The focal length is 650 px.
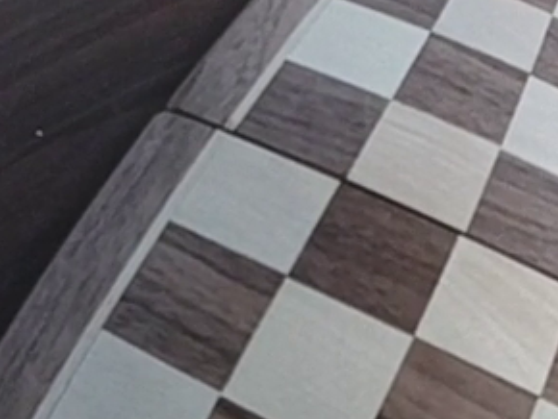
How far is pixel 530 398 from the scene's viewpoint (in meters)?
0.127

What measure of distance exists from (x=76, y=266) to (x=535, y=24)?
0.148 meters

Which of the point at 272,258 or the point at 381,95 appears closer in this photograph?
the point at 272,258

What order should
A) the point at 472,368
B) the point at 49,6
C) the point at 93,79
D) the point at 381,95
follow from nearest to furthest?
1. the point at 472,368
2. the point at 381,95
3. the point at 93,79
4. the point at 49,6

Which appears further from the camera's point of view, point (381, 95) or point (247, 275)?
point (381, 95)

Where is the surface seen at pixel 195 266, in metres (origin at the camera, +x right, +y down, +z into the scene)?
(-0.019, 0.013, 0.144)

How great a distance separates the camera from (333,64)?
0.568ft

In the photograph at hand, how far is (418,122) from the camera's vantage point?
16.3cm

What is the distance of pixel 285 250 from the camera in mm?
145

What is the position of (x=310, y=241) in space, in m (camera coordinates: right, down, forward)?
(0.007, 0.007, 0.147)

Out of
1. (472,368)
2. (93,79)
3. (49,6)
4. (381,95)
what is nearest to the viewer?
(472,368)

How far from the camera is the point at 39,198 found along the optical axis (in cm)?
18.5

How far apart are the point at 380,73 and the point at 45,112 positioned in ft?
0.351

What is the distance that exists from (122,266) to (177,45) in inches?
3.80

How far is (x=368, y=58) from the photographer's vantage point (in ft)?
0.571

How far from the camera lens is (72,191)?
0.609 ft

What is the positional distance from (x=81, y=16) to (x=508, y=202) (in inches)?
6.38

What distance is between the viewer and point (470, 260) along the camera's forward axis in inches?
5.64

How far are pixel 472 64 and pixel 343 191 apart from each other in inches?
2.25

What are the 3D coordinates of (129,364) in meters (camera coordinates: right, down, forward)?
(-0.032, 0.033, 0.133)

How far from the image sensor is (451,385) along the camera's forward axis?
12.9 cm

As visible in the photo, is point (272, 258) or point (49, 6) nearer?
point (272, 258)
